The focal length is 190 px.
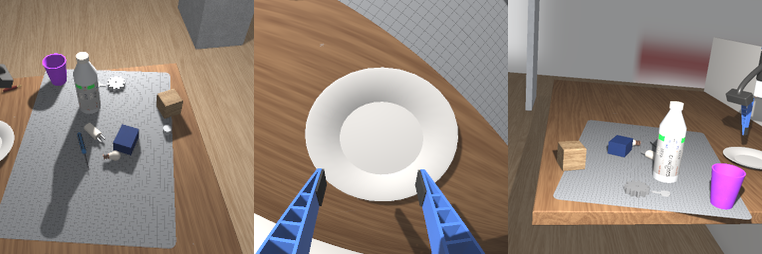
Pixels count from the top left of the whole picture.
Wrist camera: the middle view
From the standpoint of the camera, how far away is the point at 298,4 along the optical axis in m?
0.142

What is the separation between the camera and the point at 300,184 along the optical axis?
9.29 inches

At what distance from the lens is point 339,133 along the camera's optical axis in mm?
195

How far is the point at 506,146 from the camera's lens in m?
0.204

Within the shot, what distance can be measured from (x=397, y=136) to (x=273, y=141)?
0.146 meters

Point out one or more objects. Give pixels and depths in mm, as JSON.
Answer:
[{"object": "plate", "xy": [381, 133], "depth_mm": 196}]

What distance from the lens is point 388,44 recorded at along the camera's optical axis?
0.161 metres

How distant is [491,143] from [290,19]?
25.1 cm

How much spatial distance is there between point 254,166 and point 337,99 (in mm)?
168

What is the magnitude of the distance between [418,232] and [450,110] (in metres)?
0.217

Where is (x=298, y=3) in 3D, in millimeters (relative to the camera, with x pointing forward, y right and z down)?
(142, -74, -116)

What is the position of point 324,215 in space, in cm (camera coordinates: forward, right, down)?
(26.4, -8.7, 13.5)

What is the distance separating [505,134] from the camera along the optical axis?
0.197 m

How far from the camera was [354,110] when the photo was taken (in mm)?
185

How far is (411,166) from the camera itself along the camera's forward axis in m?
0.212
